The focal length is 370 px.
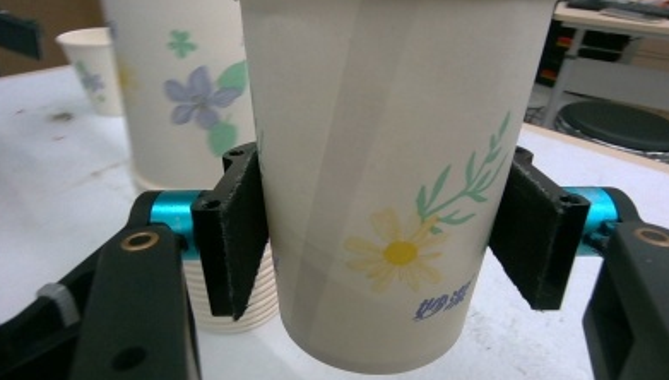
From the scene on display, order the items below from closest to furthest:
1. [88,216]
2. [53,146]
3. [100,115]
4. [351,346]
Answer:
[351,346], [88,216], [53,146], [100,115]

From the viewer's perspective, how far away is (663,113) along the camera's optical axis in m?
1.51

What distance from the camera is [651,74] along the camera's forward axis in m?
1.48

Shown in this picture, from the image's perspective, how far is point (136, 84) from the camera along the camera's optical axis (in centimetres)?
12.9

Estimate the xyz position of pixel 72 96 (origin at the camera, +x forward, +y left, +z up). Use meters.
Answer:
(0.463, 0.323, 0.115)

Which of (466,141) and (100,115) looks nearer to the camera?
(466,141)

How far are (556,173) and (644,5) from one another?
1345mm

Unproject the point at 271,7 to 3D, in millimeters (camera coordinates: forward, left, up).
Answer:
(60, 10, 30)

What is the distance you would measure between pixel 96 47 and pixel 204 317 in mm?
323

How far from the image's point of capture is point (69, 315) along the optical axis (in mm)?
67

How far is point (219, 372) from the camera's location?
185 mm

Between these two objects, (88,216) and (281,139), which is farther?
(88,216)

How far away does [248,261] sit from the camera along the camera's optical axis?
85 mm

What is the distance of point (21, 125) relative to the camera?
393mm

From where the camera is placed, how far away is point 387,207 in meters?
0.07

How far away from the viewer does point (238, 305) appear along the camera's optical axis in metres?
0.08

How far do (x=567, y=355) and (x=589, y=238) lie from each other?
0.17m

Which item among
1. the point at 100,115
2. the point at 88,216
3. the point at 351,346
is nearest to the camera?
the point at 351,346

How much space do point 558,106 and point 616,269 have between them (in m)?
1.91

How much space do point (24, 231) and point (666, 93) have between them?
2.04 meters

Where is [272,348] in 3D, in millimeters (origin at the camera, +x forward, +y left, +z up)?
(196, 32, -83)

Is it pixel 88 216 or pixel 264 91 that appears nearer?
pixel 264 91

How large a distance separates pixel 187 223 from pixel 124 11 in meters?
0.08
